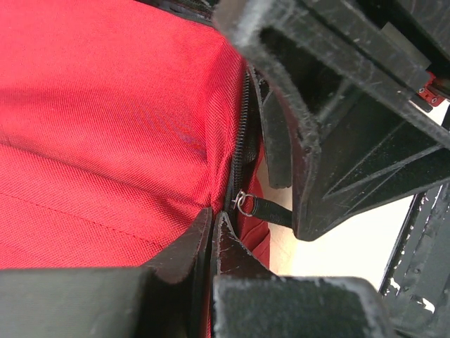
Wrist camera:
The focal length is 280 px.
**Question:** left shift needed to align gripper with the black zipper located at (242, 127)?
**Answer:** no

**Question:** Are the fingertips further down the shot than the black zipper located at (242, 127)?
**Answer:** Yes.

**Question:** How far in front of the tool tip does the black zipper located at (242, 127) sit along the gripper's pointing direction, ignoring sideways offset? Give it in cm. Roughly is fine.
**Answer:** It's 3 cm.

